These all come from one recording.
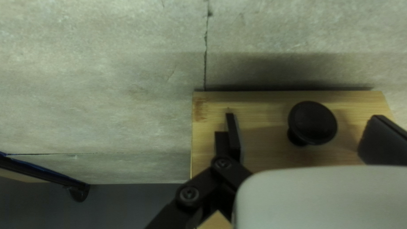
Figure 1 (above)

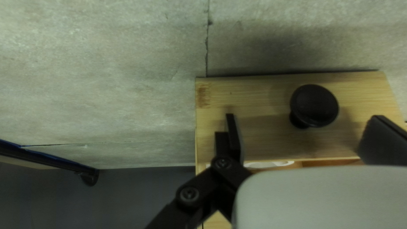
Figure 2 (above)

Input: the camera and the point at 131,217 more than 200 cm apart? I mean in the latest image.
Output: Nope.
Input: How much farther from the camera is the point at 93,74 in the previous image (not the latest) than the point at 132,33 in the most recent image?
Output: 3.3 cm.
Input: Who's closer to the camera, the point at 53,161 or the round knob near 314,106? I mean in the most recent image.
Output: The round knob near 314,106.
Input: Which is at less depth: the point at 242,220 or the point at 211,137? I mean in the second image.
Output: The point at 242,220.
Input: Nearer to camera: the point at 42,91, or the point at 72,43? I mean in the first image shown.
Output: The point at 72,43.
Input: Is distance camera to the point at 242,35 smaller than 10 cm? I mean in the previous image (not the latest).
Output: Nope.
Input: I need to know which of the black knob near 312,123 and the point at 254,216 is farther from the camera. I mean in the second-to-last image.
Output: The black knob near 312,123.
